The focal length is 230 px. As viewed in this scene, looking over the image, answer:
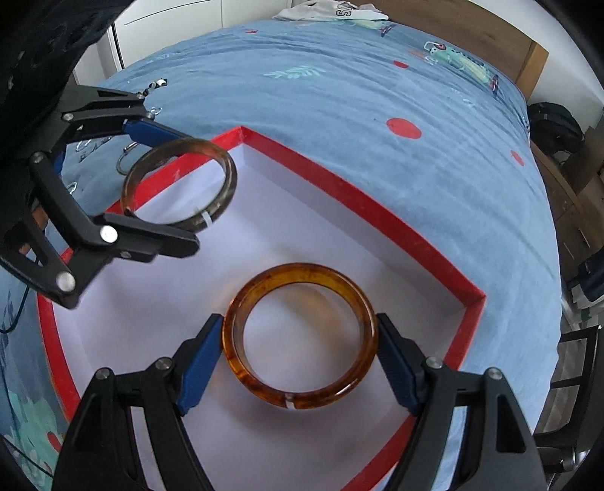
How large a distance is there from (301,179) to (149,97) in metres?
0.330

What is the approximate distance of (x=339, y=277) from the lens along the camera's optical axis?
0.388ft

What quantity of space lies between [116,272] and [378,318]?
0.562ft

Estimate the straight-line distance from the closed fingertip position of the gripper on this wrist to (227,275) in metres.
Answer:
0.050

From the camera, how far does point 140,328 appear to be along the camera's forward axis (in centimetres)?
11.4

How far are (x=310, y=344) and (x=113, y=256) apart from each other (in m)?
0.104

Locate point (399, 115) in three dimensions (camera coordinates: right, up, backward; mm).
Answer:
(131, 179, -241)

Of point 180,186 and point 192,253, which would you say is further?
point 180,186

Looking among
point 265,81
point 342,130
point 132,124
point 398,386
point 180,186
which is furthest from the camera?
point 265,81

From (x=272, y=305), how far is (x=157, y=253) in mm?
66

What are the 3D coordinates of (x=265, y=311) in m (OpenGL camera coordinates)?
(-0.018, -0.031, -0.123)

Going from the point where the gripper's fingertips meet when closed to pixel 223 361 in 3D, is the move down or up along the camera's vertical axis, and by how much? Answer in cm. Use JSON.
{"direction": "down", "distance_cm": 2.1}

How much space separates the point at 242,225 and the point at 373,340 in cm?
10.5

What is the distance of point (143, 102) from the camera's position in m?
0.115

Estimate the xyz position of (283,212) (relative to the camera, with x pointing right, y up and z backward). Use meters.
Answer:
(-0.010, 0.028, -0.153)

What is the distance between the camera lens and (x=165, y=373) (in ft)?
0.207

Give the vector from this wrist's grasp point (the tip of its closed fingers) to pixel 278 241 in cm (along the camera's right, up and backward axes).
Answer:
(-1.4, 4.4, -1.4)

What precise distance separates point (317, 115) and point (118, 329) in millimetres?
264

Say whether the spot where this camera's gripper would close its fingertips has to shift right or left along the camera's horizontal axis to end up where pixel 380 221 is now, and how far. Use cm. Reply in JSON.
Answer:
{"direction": "right", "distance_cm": 4.5}

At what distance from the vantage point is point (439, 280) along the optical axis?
0.113m

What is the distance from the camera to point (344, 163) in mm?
181

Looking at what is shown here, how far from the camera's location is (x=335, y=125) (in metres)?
0.211

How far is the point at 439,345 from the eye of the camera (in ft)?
0.343

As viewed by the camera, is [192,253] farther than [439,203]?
No

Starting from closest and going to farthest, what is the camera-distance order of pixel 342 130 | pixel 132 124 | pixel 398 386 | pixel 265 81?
pixel 398 386, pixel 132 124, pixel 342 130, pixel 265 81

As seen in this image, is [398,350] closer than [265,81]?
Yes

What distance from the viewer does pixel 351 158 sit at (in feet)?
0.608
